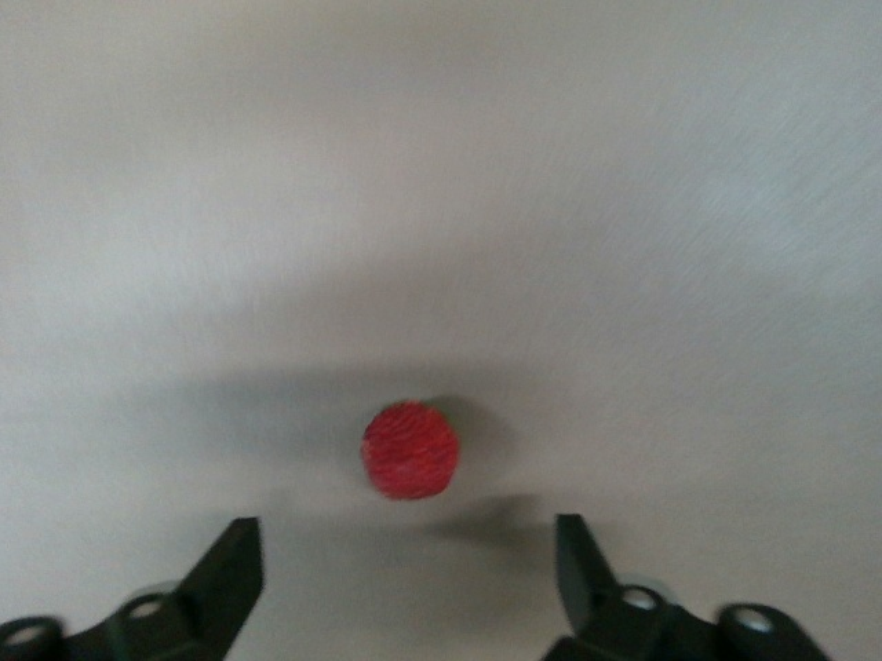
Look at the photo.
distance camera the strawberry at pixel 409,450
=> 16.3cm
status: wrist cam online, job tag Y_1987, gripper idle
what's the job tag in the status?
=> The job tag is Y_1987.
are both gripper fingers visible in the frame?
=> Yes, both fingers are in view.
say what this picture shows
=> A small red, rough-textured round object on a plain light grey surface, with black gripper fingers at the bottom edge.
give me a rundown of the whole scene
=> A single round, red, textured object sits on a plain pale grey surface. Two black gripper fingers with metal fasteners come in from the bottom left and bottom right corners. Soft shadows fall on the surface around the object and between the fingers.
